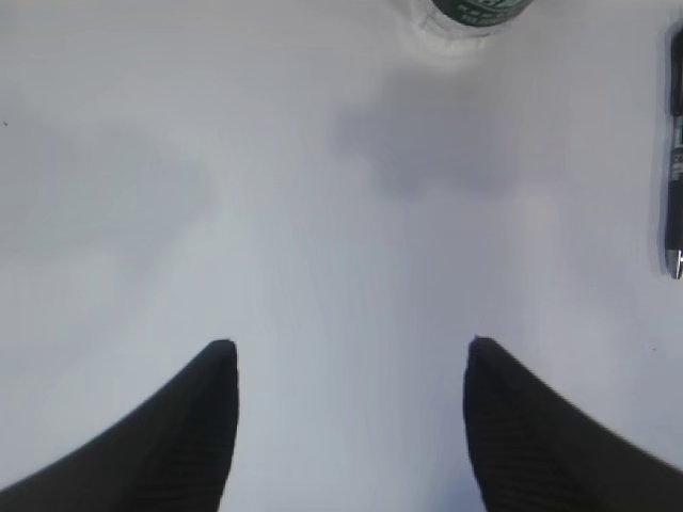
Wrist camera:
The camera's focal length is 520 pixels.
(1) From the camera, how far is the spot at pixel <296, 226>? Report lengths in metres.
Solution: Somewhere near 0.268 m.
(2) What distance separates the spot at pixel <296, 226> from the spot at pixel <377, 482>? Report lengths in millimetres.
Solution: 140 mm or so.
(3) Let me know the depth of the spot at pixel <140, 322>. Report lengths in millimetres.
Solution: Close to 265 mm.
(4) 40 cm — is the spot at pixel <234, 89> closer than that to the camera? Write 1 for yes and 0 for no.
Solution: 1
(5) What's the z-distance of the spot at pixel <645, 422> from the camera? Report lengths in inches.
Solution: The depth is 11.2 in.
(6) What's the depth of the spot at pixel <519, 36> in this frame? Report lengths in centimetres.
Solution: About 27.1 cm.
